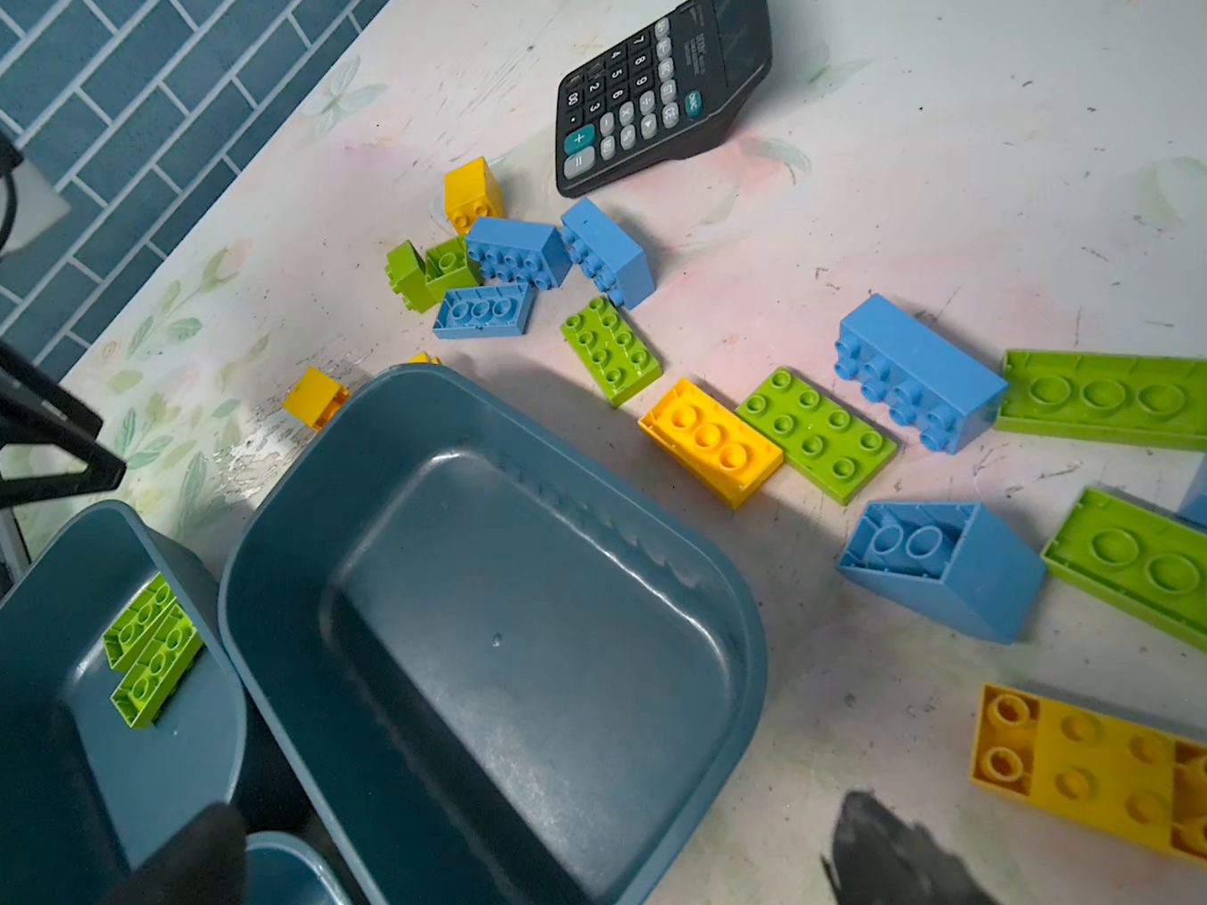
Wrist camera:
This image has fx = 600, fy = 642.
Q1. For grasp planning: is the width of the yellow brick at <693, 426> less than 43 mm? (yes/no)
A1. yes

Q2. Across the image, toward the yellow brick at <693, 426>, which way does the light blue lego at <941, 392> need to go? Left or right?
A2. left

